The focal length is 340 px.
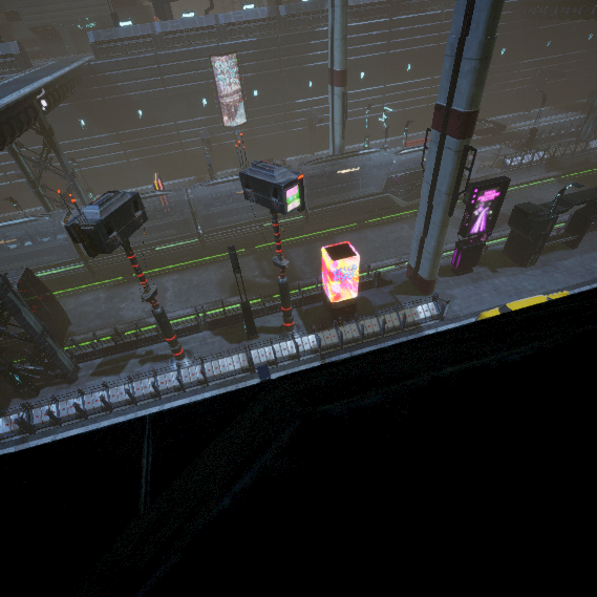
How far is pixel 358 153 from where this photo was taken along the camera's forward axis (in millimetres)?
25526

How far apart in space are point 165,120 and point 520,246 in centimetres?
3442

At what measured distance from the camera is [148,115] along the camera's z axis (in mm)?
33759

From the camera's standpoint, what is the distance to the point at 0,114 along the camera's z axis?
51.0ft

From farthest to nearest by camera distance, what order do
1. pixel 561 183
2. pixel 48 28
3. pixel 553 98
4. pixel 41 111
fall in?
pixel 553 98 > pixel 48 28 > pixel 561 183 > pixel 41 111

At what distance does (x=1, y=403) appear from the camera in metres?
17.1

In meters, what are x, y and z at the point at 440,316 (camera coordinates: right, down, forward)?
(7.86, 0.97, 19.10)

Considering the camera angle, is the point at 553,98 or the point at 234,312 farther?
the point at 553,98

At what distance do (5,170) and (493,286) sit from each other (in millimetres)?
45146

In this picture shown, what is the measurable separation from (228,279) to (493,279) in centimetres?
1798

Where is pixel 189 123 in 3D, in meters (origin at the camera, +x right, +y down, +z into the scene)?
(-11.69, -18.74, 35.09)

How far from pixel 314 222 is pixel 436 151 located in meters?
12.2

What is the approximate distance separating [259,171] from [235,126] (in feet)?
87.2

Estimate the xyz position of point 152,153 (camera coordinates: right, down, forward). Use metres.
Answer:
(-16.00, -15.88, 35.85)

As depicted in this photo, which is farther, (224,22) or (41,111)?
(224,22)

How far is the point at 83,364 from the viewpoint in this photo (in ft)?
61.4

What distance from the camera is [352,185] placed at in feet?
94.2

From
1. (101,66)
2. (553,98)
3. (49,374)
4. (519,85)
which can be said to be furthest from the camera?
(553,98)

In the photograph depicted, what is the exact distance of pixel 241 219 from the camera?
2692cm

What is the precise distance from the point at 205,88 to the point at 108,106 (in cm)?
966

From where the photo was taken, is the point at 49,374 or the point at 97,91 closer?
the point at 49,374

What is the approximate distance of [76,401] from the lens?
53.1 feet

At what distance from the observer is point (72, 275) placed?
78.4ft
